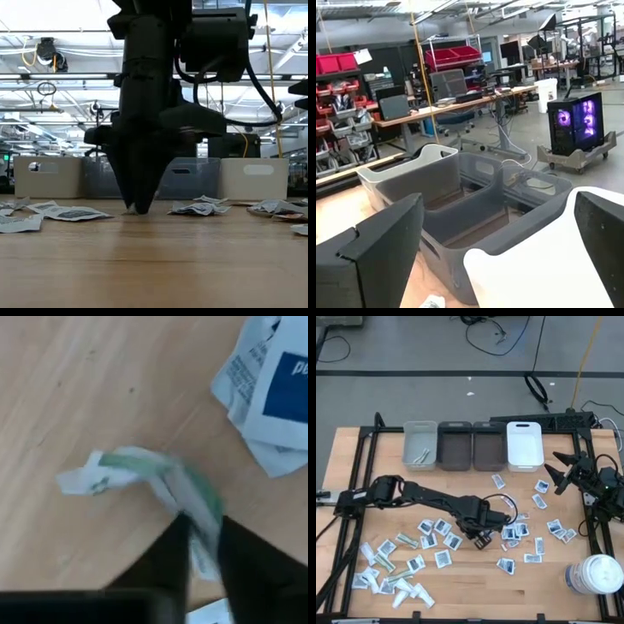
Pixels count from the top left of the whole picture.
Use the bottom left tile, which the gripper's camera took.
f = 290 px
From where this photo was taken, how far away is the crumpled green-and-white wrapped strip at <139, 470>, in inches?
Close to 3.8 inches.
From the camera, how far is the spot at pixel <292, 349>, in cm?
About 7.9 centimetres from the camera.
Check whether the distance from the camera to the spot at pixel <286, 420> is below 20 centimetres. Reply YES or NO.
YES
